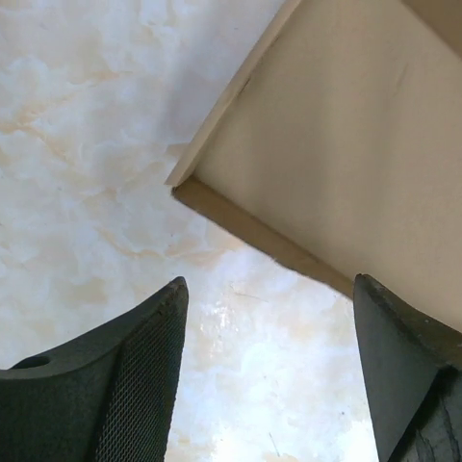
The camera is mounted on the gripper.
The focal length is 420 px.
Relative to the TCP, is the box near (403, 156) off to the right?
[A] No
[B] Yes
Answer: B
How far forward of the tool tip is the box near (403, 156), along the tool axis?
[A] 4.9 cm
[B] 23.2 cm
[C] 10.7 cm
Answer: C
